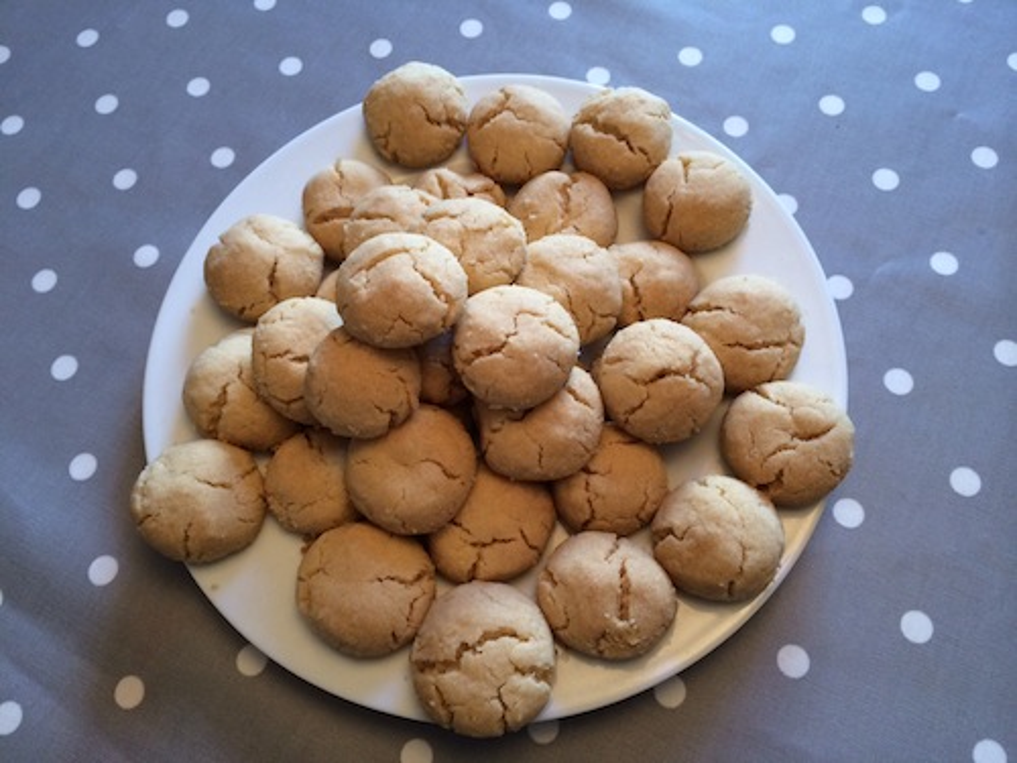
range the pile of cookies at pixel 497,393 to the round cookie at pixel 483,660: 0.091 m
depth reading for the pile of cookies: 0.487 m
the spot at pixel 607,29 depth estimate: 0.679 m
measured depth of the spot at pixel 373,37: 0.687 m
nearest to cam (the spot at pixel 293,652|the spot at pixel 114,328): The spot at pixel 293,652
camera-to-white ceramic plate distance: 0.521 m
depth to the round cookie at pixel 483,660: 0.481 m
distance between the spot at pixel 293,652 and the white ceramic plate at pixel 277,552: 0.039 m
